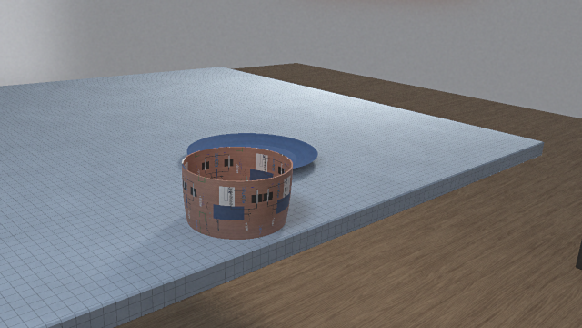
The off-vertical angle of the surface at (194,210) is 5°.
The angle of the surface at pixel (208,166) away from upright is 2°.
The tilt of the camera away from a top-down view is 72°.
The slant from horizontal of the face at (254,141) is 12°.
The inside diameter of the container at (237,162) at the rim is 13.5 cm.
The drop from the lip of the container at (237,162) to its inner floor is 6.7 cm.
